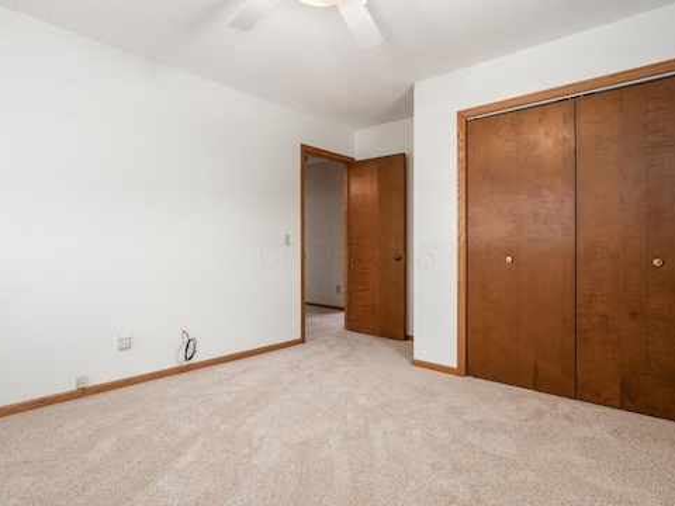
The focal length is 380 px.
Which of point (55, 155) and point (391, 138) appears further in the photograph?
point (391, 138)

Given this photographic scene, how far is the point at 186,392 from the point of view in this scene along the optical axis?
2.63 metres

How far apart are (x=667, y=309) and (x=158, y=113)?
364 cm

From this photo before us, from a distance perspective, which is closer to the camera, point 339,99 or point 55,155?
point 55,155

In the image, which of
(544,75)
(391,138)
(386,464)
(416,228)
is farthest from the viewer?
(391,138)

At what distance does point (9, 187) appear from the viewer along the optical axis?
2.30 m

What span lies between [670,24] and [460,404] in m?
2.55

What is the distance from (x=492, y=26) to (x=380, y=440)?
252cm

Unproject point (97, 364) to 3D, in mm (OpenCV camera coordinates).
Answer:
(-1636, 766, 2639)

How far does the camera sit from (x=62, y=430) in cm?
209

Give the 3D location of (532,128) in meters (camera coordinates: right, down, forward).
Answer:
(1.36, -0.87, 2.61)

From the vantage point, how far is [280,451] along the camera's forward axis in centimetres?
184

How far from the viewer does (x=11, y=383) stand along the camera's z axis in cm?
231

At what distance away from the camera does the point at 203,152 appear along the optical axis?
3.19 meters

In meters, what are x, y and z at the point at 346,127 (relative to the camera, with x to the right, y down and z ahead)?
(0.11, -1.49, 4.50)

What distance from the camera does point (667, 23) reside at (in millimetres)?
2126

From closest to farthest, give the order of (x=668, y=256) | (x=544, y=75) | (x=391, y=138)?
(x=668, y=256), (x=544, y=75), (x=391, y=138)

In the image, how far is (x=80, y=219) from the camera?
8.43 feet

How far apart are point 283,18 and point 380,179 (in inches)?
88.1

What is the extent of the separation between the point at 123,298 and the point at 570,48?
3.51 m

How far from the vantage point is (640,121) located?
2212 mm

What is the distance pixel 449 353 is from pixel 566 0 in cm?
244

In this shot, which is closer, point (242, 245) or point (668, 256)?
point (668, 256)
